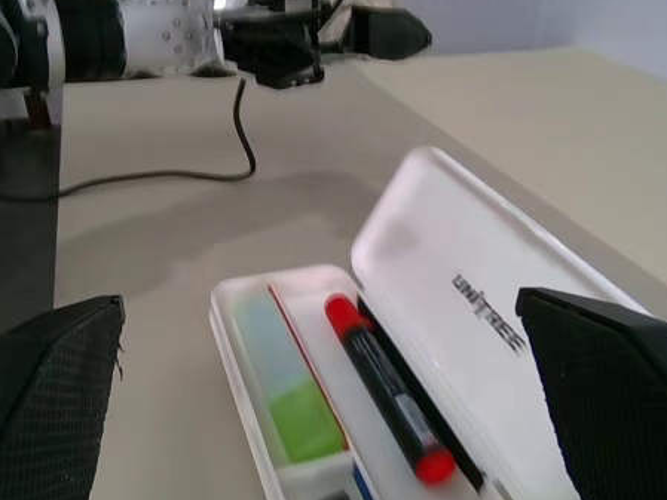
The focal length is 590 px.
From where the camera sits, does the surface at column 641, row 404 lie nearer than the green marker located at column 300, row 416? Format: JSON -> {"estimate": true}
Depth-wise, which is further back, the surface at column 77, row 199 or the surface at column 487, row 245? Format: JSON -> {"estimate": "surface at column 77, row 199"}
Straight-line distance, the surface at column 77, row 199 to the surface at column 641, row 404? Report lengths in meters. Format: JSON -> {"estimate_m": 0.460}
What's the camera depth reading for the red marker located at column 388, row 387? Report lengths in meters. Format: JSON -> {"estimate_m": 0.281}
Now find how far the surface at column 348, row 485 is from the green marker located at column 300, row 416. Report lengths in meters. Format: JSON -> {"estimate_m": 0.037}
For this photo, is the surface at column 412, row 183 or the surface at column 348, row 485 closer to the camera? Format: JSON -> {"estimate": "surface at column 348, row 485"}
